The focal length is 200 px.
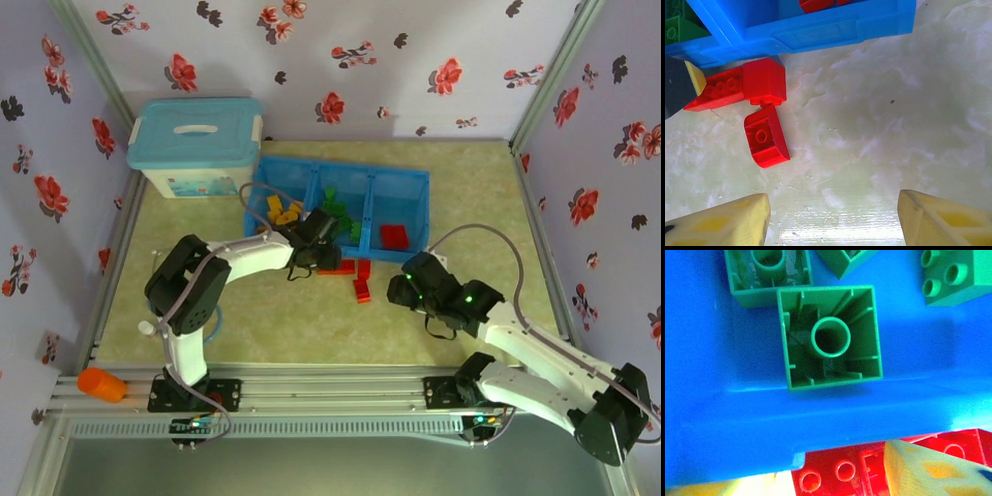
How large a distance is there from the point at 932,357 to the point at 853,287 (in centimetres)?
7.8

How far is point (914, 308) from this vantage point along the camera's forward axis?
11.4 cm

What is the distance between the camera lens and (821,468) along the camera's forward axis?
3.60 inches

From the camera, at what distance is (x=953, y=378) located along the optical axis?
0.345 ft

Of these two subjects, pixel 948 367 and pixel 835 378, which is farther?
pixel 948 367

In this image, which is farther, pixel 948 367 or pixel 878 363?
pixel 948 367

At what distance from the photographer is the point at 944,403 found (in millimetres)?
65

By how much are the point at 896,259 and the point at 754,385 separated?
0.10 metres

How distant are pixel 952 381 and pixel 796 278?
0.09m

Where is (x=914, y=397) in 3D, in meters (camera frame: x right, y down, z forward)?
(0.029, 0.008, 0.067)

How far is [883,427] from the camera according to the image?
0.06m

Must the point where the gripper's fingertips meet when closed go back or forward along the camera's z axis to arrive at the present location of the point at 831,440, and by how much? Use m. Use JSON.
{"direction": "back", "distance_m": 0.039}

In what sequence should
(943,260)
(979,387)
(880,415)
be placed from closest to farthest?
(880,415)
(979,387)
(943,260)

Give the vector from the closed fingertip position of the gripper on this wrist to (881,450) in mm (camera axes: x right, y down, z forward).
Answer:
(24, 8, 1)

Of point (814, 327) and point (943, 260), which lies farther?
point (943, 260)

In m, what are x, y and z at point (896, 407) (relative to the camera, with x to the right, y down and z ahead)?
(0.021, 0.011, 0.061)

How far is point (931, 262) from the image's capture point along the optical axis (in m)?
0.10

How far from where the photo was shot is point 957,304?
4.57 inches

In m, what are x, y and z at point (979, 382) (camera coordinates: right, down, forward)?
(0.070, 0.004, 0.092)

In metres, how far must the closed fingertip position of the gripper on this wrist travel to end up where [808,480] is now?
0.02

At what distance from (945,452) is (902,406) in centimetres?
6.0

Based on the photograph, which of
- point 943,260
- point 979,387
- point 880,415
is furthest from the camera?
point 943,260

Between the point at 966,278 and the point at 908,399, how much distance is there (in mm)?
67

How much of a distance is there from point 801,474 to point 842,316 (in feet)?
0.24

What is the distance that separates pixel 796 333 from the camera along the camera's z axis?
3.83 inches

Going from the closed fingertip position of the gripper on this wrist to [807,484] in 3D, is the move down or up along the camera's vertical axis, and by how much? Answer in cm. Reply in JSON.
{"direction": "down", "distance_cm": 2.1}

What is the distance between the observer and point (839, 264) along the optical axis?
9.3cm
